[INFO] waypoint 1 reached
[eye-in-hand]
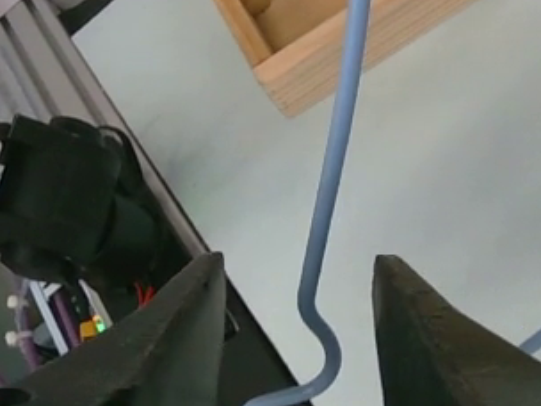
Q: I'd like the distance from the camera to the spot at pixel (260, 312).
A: Approximately 450 millimetres
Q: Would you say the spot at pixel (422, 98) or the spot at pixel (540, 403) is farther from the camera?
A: The spot at pixel (422, 98)
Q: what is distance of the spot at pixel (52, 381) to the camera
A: Approximately 84 millimetres
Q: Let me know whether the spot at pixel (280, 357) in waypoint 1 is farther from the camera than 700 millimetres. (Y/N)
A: N
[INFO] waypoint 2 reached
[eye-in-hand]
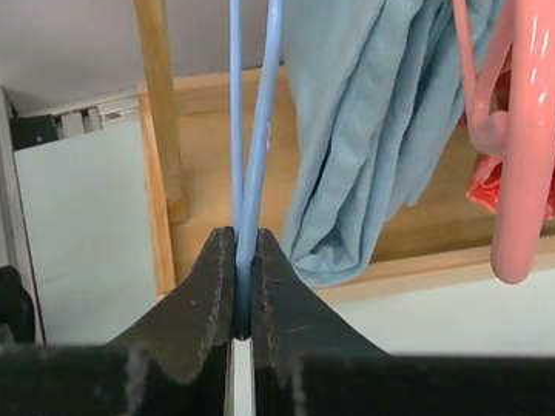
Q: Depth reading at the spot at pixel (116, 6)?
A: Approximately 584 millimetres
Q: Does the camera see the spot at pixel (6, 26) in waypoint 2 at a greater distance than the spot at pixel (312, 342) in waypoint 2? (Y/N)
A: Y
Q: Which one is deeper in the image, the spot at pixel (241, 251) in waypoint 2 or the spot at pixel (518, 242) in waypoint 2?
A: The spot at pixel (518, 242) in waypoint 2
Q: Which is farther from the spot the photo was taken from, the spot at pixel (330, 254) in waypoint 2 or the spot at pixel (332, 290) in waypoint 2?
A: The spot at pixel (332, 290) in waypoint 2
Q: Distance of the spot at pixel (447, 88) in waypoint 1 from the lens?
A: Approximately 458 millimetres
